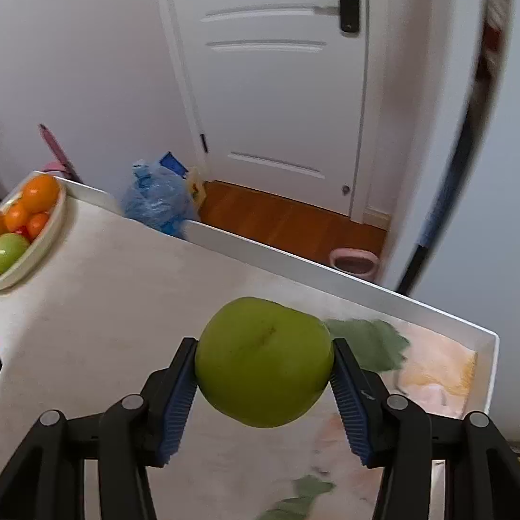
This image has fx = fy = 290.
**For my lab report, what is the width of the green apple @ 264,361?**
1.9in

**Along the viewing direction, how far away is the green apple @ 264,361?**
3.5in

